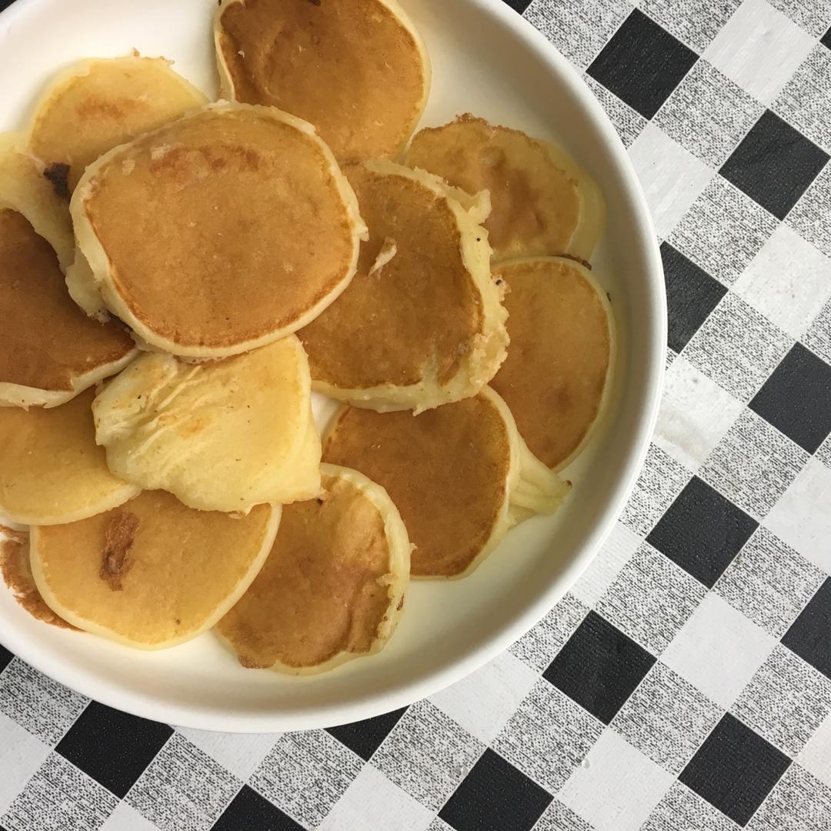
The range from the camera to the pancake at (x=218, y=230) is 35.8 cm.
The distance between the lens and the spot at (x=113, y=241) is 35.4 cm.
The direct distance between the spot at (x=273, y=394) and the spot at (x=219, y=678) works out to 10.7 cm.
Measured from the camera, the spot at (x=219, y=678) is 39.4 cm away.
